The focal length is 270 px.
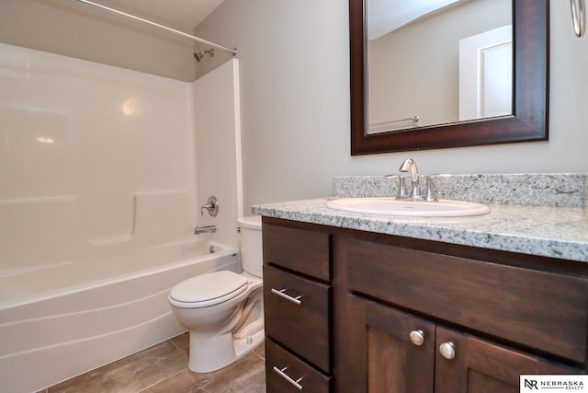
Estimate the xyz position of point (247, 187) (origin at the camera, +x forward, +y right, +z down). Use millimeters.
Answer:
(2113, -361, -71)

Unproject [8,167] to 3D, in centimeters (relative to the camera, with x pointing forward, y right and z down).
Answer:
(186, -196, -20)

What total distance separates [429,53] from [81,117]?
2.43m

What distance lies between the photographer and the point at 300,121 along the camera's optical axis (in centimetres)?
163

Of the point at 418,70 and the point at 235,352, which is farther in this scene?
the point at 235,352

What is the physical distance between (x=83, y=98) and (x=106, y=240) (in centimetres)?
114

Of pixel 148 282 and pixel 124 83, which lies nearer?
pixel 148 282

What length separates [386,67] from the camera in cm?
123

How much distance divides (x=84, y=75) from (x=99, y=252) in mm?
1407

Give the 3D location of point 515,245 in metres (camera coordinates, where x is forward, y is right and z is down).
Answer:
(0.48, 0.39, 0.09)

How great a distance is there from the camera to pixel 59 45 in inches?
81.1

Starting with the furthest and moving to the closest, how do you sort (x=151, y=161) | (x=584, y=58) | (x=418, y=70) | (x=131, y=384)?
(x=151, y=161) → (x=131, y=384) → (x=418, y=70) → (x=584, y=58)

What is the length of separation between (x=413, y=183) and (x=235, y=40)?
5.99ft

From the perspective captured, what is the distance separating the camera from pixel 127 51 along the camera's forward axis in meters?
2.37

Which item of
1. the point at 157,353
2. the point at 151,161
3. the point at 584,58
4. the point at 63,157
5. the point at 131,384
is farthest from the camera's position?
the point at 151,161

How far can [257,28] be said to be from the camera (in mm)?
1896

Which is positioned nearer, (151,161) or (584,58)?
(584,58)

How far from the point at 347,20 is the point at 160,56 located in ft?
6.58

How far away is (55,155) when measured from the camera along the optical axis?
6.65ft

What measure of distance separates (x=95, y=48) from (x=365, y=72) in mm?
2255

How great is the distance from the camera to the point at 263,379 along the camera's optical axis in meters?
1.43

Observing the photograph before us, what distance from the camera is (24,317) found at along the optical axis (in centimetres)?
135

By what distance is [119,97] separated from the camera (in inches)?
90.1
